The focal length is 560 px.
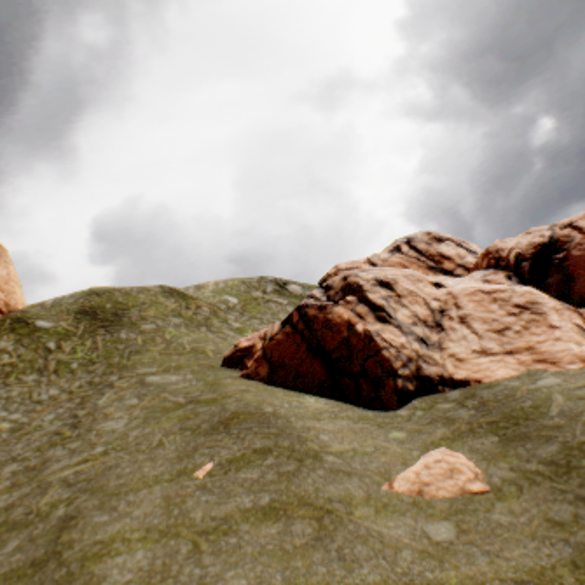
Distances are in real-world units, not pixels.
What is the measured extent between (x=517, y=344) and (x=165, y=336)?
22.8 m

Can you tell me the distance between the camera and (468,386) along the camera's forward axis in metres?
22.7

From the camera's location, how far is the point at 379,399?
23594 mm

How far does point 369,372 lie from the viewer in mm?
24661

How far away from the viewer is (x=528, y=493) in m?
15.1

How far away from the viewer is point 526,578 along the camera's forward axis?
12.5m

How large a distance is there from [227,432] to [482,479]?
915cm

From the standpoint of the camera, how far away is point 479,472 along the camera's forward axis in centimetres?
1675

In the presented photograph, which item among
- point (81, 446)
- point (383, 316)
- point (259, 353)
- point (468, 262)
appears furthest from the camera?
point (468, 262)

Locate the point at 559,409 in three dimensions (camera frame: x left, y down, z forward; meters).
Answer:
(-8.53, 3.60, 18.31)

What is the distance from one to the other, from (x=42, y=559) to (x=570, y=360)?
59.7 ft

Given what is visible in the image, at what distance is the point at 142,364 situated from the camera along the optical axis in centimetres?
3369

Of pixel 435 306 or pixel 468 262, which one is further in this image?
pixel 468 262

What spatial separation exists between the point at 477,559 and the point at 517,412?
22.7 ft

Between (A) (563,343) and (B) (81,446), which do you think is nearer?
(A) (563,343)

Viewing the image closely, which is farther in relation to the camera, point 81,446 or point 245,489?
point 81,446

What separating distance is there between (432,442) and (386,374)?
5.04 meters

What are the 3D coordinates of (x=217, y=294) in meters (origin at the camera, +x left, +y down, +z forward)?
(6.38, -0.10, 49.06)

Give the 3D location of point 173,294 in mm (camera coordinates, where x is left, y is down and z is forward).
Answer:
(9486, -102, 45993)

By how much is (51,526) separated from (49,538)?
85 centimetres

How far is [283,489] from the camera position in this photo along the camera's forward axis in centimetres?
1679

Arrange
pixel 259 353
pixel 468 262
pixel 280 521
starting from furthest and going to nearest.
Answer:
pixel 468 262 > pixel 259 353 > pixel 280 521

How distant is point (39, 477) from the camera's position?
878 inches
